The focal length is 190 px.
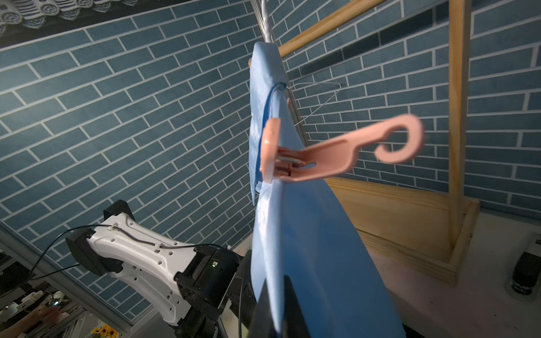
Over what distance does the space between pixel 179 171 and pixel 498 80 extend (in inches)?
36.03

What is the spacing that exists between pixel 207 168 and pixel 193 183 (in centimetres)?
7.5

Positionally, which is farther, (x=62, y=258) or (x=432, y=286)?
(x=62, y=258)

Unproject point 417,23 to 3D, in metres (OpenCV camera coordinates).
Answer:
(0.349, -0.344, 0.460)

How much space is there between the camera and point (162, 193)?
0.699 meters

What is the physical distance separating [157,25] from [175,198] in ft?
1.795

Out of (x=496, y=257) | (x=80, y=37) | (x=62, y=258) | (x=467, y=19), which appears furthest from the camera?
(x=62, y=258)

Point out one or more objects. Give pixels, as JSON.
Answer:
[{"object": "collar", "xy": [273, 63]}]

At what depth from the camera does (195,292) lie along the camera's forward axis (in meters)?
0.269

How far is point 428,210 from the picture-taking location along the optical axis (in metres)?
0.590

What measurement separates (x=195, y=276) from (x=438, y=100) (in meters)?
0.687

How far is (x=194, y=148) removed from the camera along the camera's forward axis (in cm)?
73.4

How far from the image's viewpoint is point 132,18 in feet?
1.883

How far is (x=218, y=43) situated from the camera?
71.8cm

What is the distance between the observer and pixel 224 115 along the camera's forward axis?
0.777m

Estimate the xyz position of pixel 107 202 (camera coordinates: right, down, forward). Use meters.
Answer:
(-0.537, 0.081, 0.615)

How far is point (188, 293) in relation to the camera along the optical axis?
0.279m

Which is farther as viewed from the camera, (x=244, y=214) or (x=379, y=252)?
(x=244, y=214)
